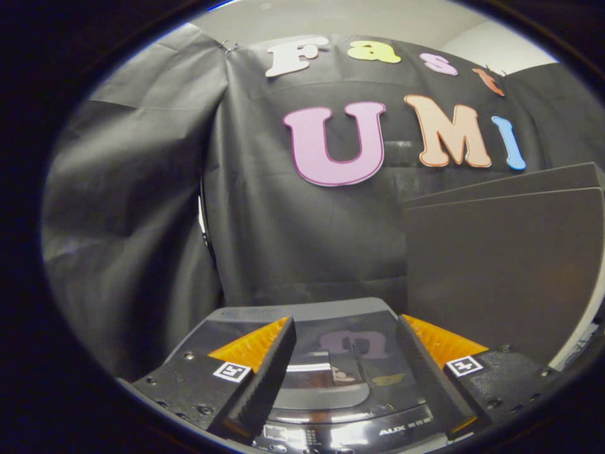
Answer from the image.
If I'm looking through this camera, how far away is the black cloth wall at (x=292, y=233) in inches? Digits only.
Answer: 23.2
If I'm looking through this camera, how far away is the surface at (x=210, y=171) in inches? Digits only.
Answer: 20.7
How far away from the viewer does the surface at (x=386, y=256) sit in inches? Digits only.
Answer: 21.5
Tell me if the surface at (x=466, y=137) is nearer to the camera than 8 inches. (yes/no)
Answer: No.
Judging by depth only, is the surface at (x=343, y=338) nearer to the viewer than the surface at (x=348, y=201)? (yes/no)
Answer: Yes.
In this picture, how far from the camera is the surface at (x=313, y=236) in inches? Digits only.
Answer: 22.9
From the camera, how far is the surface at (x=341, y=220) in inches? Digits only.
Answer: 22.3
